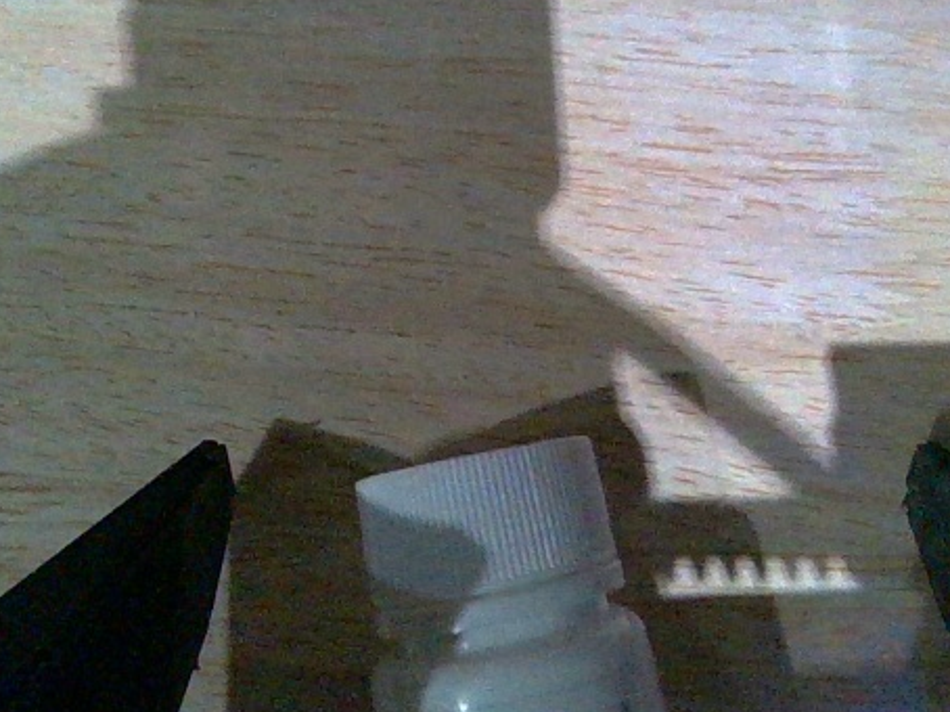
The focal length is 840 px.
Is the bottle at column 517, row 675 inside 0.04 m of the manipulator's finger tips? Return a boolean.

true

